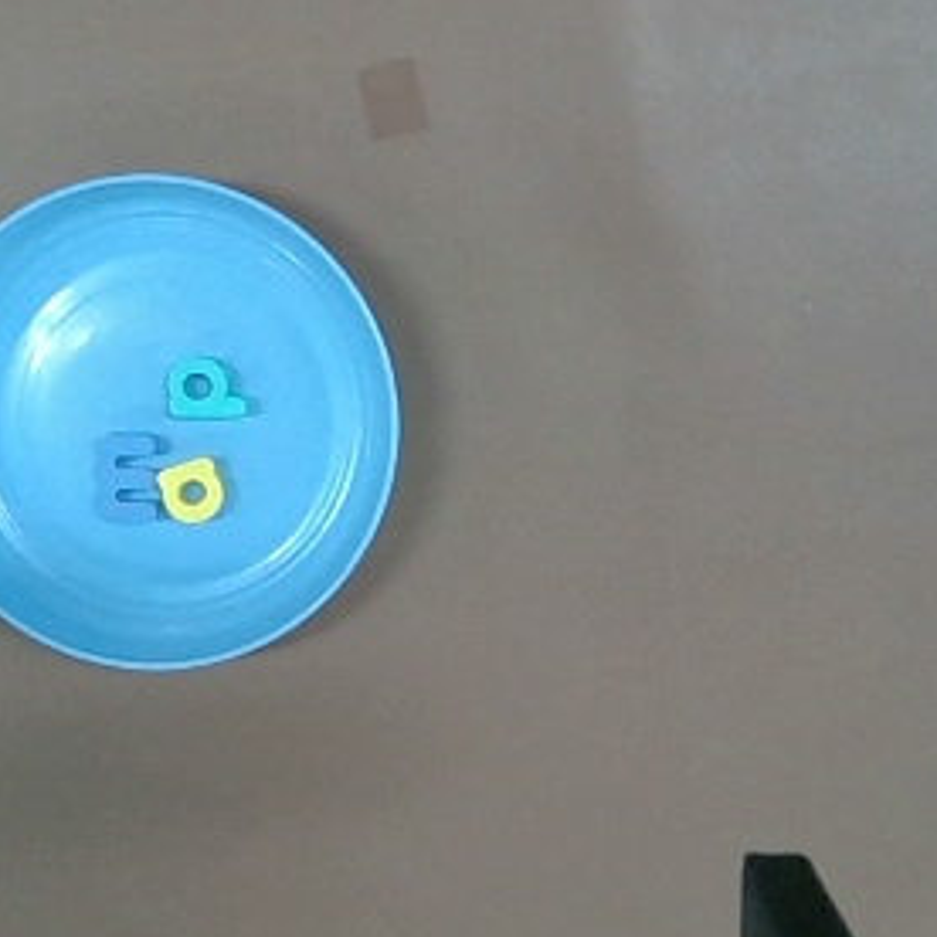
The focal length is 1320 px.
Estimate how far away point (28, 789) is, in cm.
56.0
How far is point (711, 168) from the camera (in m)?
0.54
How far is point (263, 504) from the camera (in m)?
0.54
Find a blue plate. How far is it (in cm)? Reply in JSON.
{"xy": [147, 398], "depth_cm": 54.1}
